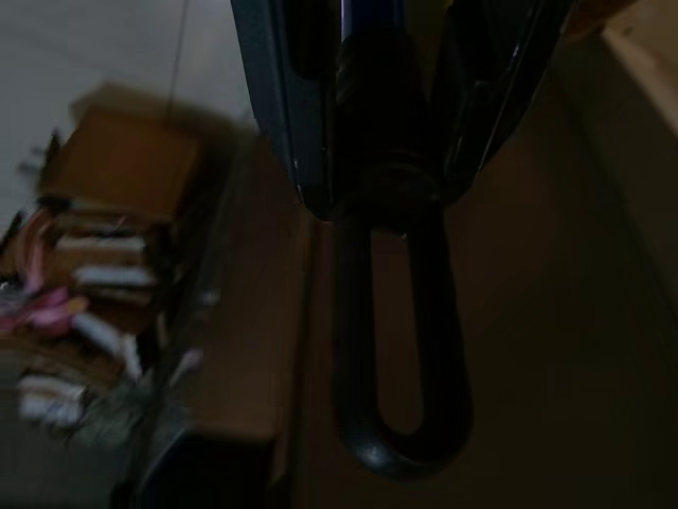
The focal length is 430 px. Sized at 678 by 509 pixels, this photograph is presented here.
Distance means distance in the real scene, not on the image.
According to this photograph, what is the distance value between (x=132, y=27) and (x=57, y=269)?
527 mm

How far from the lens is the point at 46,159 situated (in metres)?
0.90

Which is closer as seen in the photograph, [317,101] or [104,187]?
[317,101]

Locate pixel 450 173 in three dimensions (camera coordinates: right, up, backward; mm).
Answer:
(22, 15, -83)

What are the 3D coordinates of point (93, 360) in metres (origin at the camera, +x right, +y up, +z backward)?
(-0.504, -0.226, -0.878)

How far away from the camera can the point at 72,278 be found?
910 millimetres

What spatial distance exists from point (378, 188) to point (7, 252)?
1.07 m

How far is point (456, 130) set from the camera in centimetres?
7.5

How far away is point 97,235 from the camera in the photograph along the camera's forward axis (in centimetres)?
92.0

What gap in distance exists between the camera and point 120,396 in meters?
0.92

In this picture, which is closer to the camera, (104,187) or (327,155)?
(327,155)

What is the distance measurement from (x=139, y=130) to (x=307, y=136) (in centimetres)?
102.8

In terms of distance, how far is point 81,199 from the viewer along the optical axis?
898 mm

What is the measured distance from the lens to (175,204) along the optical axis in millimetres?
913

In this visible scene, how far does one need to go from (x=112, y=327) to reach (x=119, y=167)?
341mm

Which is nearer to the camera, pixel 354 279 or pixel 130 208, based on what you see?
pixel 354 279

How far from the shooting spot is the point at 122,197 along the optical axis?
2.974 ft

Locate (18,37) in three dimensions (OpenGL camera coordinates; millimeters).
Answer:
(-632, 417, -846)

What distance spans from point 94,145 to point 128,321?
1.276 feet

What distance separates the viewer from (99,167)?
91.8cm

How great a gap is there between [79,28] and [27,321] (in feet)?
1.97
